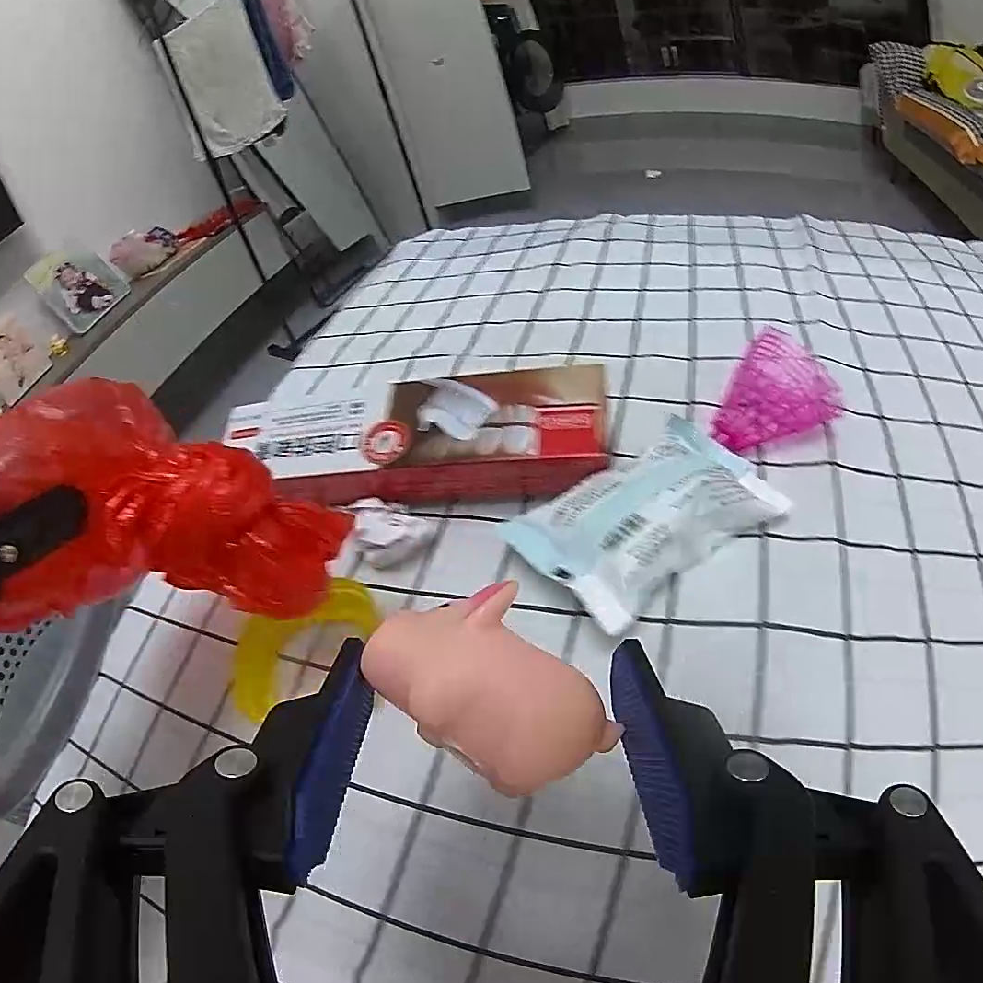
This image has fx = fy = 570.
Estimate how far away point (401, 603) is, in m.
0.26
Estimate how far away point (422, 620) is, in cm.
10.4
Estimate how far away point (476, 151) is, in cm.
158.9
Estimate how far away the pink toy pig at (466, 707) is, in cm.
10.2
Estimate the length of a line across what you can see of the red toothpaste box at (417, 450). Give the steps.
Physical span ≈ 6.2 cm
Endpoints: (411, 379), (422, 503)
Span in the image = √((422 - 411)² + (503 - 379)²) = 124 px
